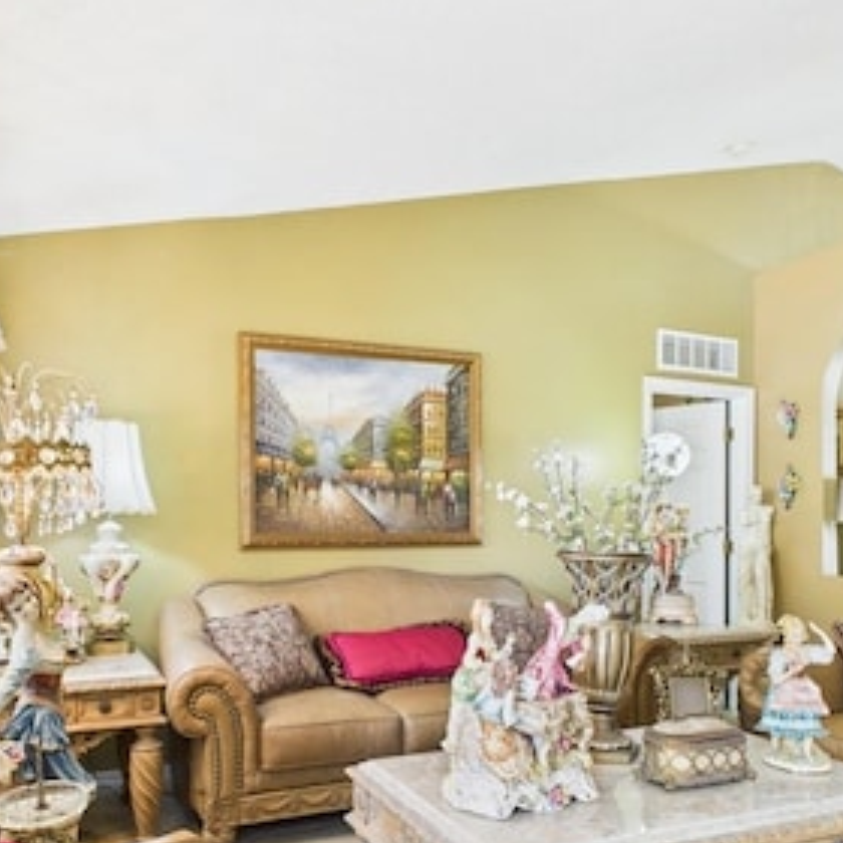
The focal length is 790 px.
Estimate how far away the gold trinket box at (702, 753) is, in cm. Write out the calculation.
Opposite edges: (638, 760), (748, 745)
Actual span ~ 30.5 cm
Apparent span = sqrt((748 - 638)**2 + (760 - 745)**2) = 111 px
Distance = focal length * actual span / apparent span = 790 * 30.5 / 111 = 217.1 cm
